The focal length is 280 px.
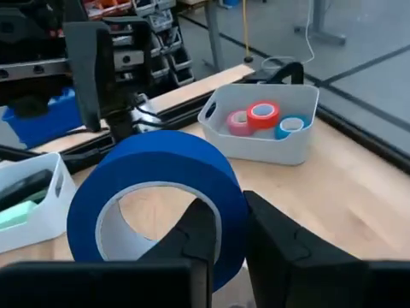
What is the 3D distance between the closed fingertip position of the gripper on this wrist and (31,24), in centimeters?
17.0

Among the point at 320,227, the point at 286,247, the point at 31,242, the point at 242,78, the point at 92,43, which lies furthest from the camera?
the point at 242,78

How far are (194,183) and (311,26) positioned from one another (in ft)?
12.249

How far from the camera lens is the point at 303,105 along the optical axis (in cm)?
53.3

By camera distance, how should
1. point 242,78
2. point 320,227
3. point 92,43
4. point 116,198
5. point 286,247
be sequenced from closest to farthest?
point 286,247, point 116,198, point 92,43, point 320,227, point 242,78

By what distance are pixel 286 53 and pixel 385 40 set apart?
3.119 ft

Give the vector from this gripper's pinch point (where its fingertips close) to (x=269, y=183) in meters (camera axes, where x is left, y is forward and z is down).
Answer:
(-0.099, 0.351, 0.030)

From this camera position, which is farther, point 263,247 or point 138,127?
point 138,127

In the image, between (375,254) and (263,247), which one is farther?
(375,254)

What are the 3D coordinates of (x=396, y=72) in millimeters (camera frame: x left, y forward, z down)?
(-1596, 2325, -682)

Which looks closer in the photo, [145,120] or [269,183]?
[269,183]

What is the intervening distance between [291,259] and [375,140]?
0.494 metres

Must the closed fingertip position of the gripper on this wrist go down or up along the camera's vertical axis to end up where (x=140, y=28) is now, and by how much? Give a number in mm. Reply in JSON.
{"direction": "up", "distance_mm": 115}

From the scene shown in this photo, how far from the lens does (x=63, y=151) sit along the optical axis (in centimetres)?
60.8

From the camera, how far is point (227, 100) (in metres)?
0.579

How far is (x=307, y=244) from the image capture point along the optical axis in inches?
2.54

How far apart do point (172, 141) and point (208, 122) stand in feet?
1.485

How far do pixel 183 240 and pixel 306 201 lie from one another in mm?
389

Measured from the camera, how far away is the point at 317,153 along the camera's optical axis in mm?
492

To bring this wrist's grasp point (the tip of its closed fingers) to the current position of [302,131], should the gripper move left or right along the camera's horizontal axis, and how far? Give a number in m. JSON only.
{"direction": "right", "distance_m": 0.142}

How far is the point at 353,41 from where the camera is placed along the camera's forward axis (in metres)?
2.904

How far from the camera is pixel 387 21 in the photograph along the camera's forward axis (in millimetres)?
2997

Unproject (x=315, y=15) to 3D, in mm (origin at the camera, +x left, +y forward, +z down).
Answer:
(-1232, 3115, -1550)

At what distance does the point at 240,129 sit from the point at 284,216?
46.2 cm

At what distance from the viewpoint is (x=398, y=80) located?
2222mm

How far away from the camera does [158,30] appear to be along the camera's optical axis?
2.129 meters

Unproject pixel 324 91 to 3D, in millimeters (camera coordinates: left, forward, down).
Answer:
(-995, 2305, -513)
